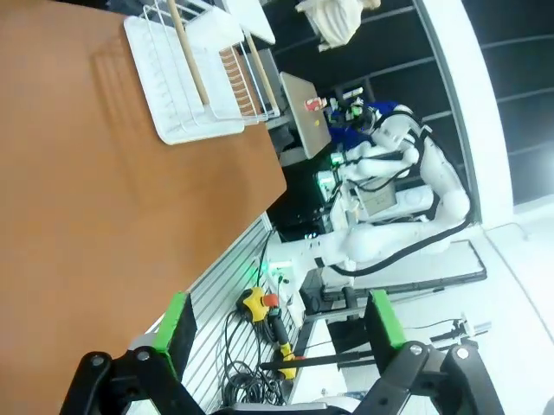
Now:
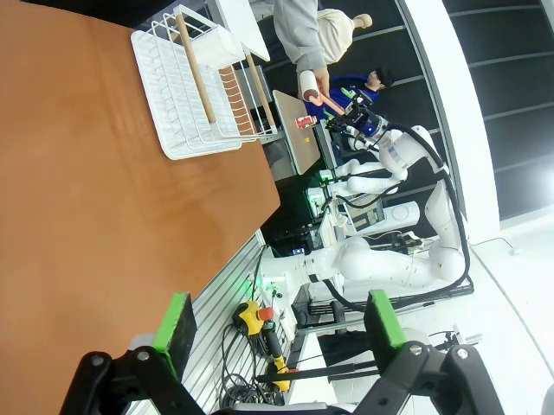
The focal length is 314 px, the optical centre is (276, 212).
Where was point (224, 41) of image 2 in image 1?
[221, 22]
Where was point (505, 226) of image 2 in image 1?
[518, 211]
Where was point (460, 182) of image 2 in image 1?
[472, 166]
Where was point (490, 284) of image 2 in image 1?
[503, 271]
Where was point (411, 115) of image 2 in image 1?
[423, 98]
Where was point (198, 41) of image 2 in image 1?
[194, 23]
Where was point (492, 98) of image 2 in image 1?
[505, 81]
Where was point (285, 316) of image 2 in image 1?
[292, 302]
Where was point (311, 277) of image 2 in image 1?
[317, 261]
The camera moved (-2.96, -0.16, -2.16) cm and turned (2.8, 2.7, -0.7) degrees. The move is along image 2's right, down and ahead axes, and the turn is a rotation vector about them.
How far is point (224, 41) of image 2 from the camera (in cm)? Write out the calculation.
Match in image 1: (221, 22)
Lens distortion: too large to triangulate
Estimated depth: about 71.2 cm
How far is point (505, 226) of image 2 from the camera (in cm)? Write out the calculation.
Match in image 1: (518, 211)
Lens distortion: too large to triangulate
Estimated depth: about 304.8 cm
